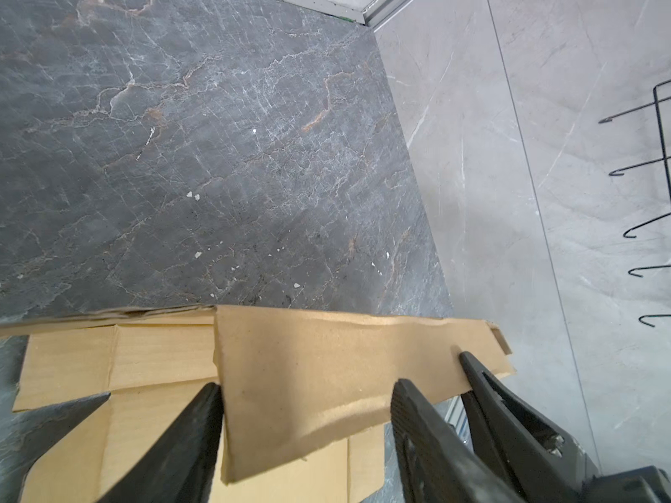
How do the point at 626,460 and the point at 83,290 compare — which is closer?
the point at 83,290

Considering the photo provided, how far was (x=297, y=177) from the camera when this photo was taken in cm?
35.6

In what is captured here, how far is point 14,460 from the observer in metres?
0.160

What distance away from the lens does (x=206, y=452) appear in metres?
0.079

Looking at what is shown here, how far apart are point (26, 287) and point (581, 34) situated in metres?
0.715

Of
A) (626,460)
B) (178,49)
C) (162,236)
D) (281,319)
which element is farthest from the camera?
(626,460)

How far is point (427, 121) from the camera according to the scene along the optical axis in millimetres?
609

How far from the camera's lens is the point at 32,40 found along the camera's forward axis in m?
0.176

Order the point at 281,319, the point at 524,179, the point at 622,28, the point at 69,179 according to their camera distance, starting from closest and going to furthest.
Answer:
the point at 281,319
the point at 69,179
the point at 622,28
the point at 524,179

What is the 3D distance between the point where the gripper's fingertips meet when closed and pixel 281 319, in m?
0.030

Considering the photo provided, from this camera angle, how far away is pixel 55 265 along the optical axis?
178mm

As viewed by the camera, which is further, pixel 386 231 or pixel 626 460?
pixel 626 460

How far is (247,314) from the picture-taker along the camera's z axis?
0.342 feet

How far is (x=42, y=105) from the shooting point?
0.179 meters

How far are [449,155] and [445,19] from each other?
232mm

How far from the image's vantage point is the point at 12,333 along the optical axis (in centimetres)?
16.1

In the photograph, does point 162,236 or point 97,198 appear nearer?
point 97,198

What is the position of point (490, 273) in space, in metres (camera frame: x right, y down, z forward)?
(0.334, 0.042, 0.656)

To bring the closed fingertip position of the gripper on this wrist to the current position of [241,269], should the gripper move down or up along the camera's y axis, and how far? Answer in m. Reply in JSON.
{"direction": "up", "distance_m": 0.029}

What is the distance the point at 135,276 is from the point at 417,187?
0.531 meters

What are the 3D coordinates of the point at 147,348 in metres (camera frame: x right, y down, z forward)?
(-0.151, 0.072, 0.215)

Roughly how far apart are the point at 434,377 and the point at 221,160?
259 mm

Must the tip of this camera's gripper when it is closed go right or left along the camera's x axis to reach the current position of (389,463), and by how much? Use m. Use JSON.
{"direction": "right", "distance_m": 0.086}

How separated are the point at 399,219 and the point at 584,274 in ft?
1.132

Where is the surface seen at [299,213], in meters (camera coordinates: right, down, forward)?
(-0.048, -0.046, 0.352)

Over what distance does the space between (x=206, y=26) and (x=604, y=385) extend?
87.4 cm

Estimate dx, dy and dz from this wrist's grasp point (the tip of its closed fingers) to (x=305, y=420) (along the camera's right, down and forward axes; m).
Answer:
(-0.001, 0.009, 0.006)
